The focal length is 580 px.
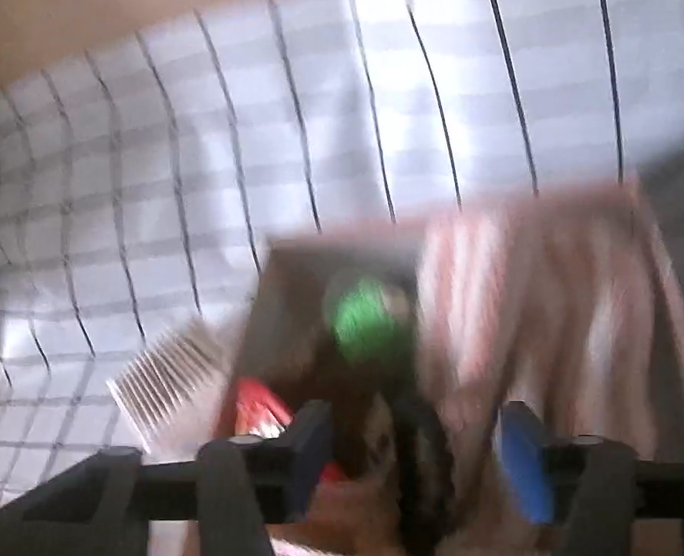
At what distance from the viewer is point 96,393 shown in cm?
38.3

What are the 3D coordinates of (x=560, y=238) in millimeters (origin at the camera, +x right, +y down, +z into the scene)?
(94, -17, 237)

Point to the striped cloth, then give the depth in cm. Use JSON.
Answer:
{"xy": [537, 298], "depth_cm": 21.6}

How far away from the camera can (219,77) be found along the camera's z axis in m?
0.347

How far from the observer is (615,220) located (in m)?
0.238

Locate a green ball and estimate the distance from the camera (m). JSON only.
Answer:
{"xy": [366, 317], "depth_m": 0.245}

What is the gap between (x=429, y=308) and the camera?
228 millimetres

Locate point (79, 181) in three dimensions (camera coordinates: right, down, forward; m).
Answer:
(-0.197, -0.071, 0.396)

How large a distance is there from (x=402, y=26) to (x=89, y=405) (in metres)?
0.321

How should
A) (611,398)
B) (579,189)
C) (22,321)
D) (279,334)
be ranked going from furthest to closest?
(22,321) > (279,334) > (579,189) > (611,398)

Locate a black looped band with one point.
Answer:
(425, 490)

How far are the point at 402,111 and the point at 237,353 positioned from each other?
0.538ft

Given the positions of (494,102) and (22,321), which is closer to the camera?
(494,102)

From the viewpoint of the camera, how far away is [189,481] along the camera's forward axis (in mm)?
91

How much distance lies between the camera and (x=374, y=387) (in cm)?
22.5

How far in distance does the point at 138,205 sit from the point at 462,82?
23.6 centimetres

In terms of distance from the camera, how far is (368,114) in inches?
13.04

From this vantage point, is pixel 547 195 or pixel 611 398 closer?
pixel 611 398

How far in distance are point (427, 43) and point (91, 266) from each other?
11.04 inches

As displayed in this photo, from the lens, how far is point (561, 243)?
0.771ft
